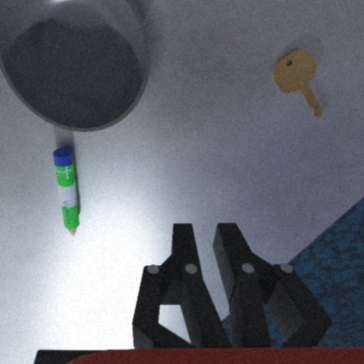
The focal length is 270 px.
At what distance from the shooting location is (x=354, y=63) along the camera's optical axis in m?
0.209

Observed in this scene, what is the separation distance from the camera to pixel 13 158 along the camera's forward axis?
0.228 metres

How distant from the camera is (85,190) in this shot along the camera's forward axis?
254 millimetres

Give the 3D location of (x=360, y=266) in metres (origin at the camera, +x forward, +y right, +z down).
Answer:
(1.331, 0.788, 0.385)

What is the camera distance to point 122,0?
0.153 metres

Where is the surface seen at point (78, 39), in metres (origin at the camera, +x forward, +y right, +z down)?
(0.177, -0.072, -0.097)

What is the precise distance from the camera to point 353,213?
3.735 ft

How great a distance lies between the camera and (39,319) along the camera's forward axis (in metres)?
0.388

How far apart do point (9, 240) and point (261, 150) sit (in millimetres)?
289

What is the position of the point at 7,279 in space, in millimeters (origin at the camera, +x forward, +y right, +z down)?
(328, -238, 134)

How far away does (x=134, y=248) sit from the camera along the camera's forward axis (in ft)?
1.001

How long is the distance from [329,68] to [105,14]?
0.159m

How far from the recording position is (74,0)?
164mm

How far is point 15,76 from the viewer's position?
170 millimetres
